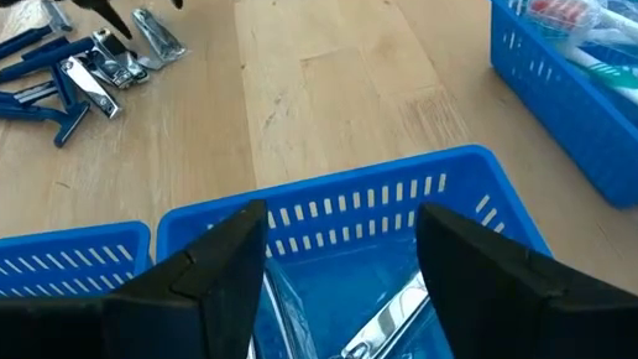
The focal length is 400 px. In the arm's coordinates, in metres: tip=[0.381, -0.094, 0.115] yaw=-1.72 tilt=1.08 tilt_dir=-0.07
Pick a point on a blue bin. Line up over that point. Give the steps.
Blue bin: pixel (340, 214)
Where the gripper would land: (352, 334)
Offset right in the image ≈ -0.001 m
Offset up in the image ≈ 0.046 m
Image right, in the arm's axes = (cos(yaw), sin(yaw)) = (cos(-1.72), sin(-1.72)) = (-0.149, -0.989)
Image up, in the arm's axes = (-sin(yaw), cos(yaw)) = (0.989, -0.149)
Move = offset right × image right + offset up × image up = -0.001 × (-0.149, -0.989) + 0.046 × (0.989, -0.149) = (0.046, -0.006) m
Target = tip + move = (0.381, -0.094) + (0.046, -0.006) = (0.427, -0.100) m
Length of the move = √(0.046² + (-0.006)²) = 0.046 m
Lined up before moving (within 0.02 m)? 0.046 ≥ 0.02, so no
